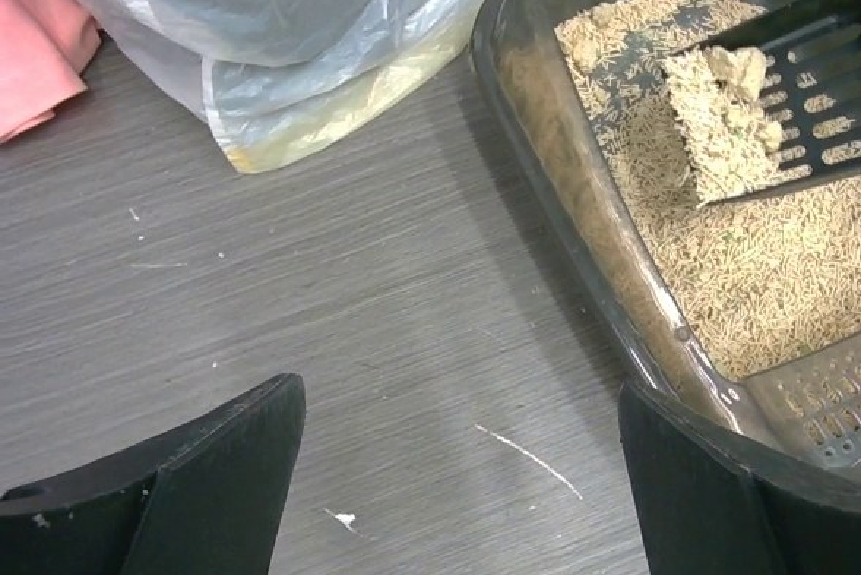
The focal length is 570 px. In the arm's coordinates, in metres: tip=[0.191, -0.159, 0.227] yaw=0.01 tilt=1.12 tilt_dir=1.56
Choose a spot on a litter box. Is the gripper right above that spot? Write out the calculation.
Litter box: at (850, 407)
Where the gripper would land: (452, 431)
Gap right in the picture ≈ 0.198 m
Gap up in the picture ≈ 0.008 m
Picture right, in the arm's axes = (cos(yaw), sin(yaw)) = (cos(0.01), sin(0.01)) = (1.000, 0.010)
Picture up, in the arm's axes = (-sin(yaw), cos(yaw)) = (-0.010, 1.000)
Move = gap right × picture right + gap up × picture up = 0.198 × (1.000, 0.010) + 0.008 × (-0.010, 1.000) = (0.198, 0.010) m
Goal = tip + move = (0.191, -0.159) + (0.198, 0.010) = (0.389, -0.149) m
Distance to move = √(0.198² + 0.010²) = 0.198 m
Lined up (within 0.02 m)? 0.198 ≥ 0.02, so no
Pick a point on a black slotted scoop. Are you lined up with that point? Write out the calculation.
Black slotted scoop: at (845, 46)
Where the gripper would land: (452, 431)
Gap right in the picture ≈ 0.198 m
Gap up in the picture ≈ 0.189 m
Picture right, in the arm's axes = (cos(yaw), sin(yaw)) = (cos(0.01), sin(0.01)) = (1.000, 0.010)
Picture up, in the arm's axes = (-sin(yaw), cos(yaw)) = (-0.010, 1.000)
Move = gap right × picture right + gap up × picture up = 0.198 × (1.000, 0.010) + 0.189 × (-0.010, 1.000) = (0.196, 0.191) m
Goal = tip + move = (0.191, -0.159) + (0.196, 0.191) = (0.387, 0.032) m
Distance to move = √(0.196² + 0.191²) = 0.274 m
Lined up (within 0.02 m)? 0.274 ≥ 0.02, so no
